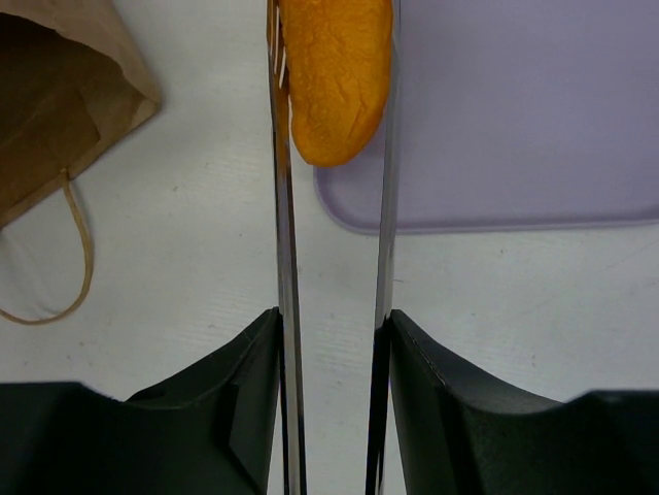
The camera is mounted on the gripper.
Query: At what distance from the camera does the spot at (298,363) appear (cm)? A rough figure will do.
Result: 27
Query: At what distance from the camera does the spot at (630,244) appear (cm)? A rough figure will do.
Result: 24
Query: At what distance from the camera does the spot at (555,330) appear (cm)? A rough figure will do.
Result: 25
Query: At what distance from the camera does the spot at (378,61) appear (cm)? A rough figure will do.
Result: 18
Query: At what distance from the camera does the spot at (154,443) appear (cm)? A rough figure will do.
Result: 5
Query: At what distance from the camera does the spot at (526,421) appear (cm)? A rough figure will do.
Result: 5
